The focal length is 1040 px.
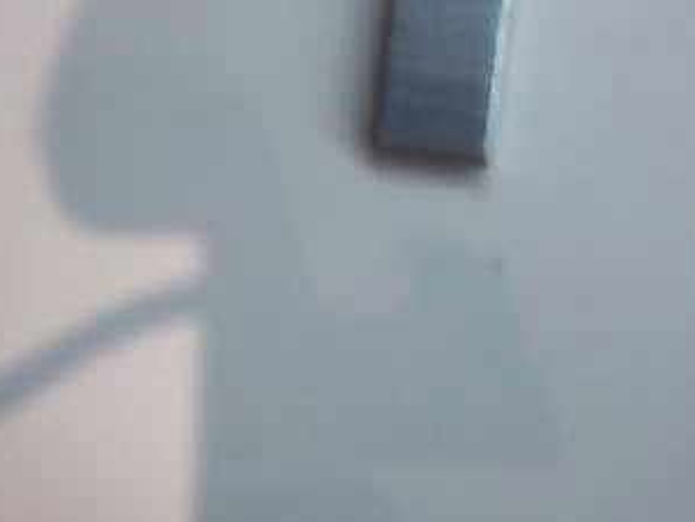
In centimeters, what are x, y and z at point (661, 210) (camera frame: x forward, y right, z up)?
(11.0, 3.3, 0.5)

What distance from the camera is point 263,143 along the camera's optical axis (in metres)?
0.111

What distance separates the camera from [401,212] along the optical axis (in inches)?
4.34

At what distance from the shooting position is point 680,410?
0.360 feet

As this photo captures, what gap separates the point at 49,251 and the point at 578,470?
61 mm

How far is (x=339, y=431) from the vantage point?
4.36 inches

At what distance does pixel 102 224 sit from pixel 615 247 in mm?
54

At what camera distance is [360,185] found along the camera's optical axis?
11.0cm

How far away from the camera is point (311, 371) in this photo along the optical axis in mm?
111

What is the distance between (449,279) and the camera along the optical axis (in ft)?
0.362

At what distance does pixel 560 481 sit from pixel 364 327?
2.7 cm

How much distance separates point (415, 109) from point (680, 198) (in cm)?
3.0

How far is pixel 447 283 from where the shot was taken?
110 mm

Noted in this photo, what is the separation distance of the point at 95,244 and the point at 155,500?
0.028 meters

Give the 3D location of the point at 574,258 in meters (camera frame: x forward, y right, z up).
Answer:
(0.110, 0.024, 0.000)

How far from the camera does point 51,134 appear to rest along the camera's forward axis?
11.1 cm

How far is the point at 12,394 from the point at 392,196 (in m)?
0.045

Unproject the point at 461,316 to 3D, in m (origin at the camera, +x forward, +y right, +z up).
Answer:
(0.110, 0.012, -0.006)
